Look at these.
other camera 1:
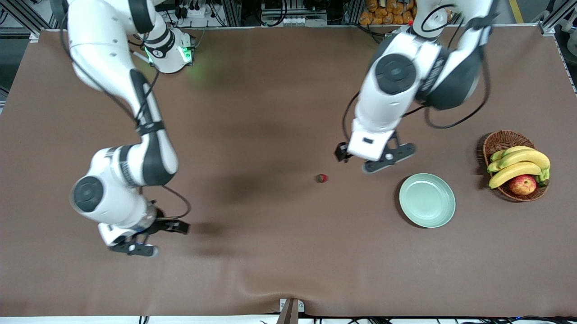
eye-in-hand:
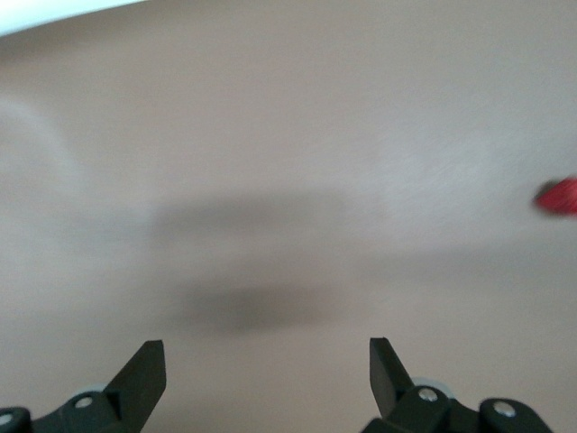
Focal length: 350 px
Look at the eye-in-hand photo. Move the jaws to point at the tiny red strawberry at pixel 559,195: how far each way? Move the gripper 214 millimeters right and 65 millimeters up.
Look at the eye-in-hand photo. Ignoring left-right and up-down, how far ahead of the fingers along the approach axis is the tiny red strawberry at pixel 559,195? 103 millimeters from the fingertips.
